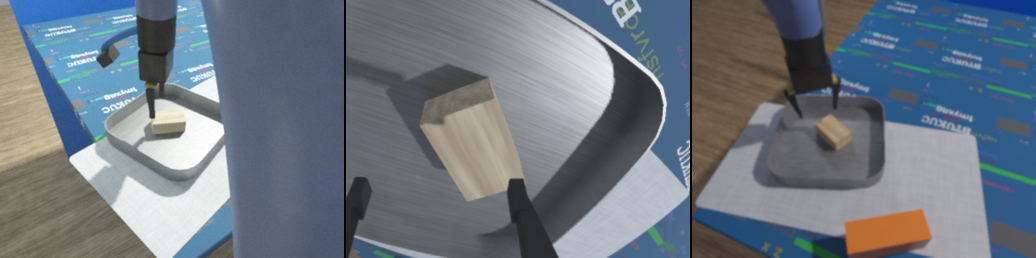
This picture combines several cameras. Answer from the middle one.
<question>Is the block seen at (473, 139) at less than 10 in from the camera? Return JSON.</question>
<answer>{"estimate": true}</answer>
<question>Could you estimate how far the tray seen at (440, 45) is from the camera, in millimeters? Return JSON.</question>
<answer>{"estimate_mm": 143}</answer>
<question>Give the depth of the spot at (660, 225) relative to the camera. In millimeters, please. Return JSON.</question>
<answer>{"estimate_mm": 355}</answer>
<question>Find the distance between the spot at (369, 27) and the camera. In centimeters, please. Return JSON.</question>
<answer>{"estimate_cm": 12.6}</answer>
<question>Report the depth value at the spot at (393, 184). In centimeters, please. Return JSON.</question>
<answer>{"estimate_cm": 20.0}</answer>
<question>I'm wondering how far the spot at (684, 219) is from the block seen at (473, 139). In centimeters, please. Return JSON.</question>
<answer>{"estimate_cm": 41.4}</answer>
